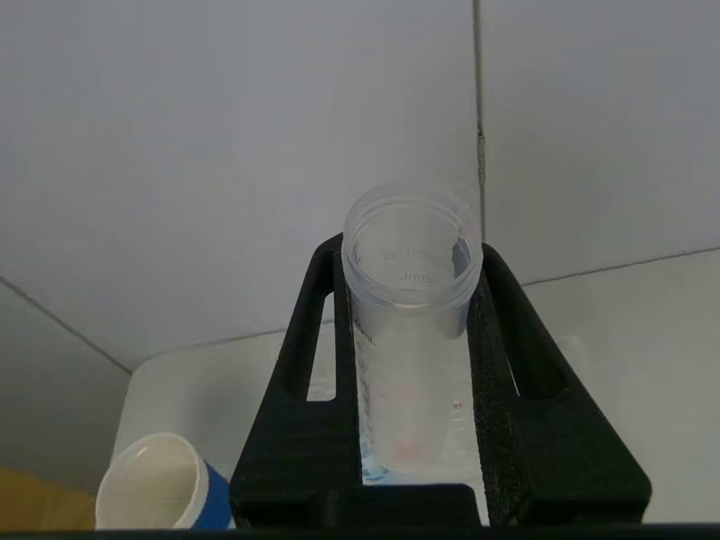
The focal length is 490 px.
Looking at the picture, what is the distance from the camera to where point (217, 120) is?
32.0cm

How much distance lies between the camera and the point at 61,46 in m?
0.28

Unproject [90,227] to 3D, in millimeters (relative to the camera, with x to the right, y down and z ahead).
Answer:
(-218, -34, 393)

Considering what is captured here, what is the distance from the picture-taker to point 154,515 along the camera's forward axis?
372 millimetres

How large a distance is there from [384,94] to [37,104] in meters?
0.22

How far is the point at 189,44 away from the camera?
0.922ft

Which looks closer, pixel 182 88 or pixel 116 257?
pixel 182 88

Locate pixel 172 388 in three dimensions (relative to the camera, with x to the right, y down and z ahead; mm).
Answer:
(-203, 129, 528)

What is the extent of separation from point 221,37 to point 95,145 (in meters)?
0.12

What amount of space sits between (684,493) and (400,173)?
1.055 feet

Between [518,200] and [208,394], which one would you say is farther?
[208,394]

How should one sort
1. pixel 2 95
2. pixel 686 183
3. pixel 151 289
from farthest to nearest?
pixel 151 289 → pixel 686 183 → pixel 2 95

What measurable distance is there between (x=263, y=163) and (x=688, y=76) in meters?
0.29

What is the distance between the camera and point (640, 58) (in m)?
0.29

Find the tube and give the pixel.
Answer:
[410, 338]

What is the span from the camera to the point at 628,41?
0.939ft

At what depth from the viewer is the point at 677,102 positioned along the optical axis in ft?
1.05

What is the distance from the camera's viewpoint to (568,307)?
0.47 metres
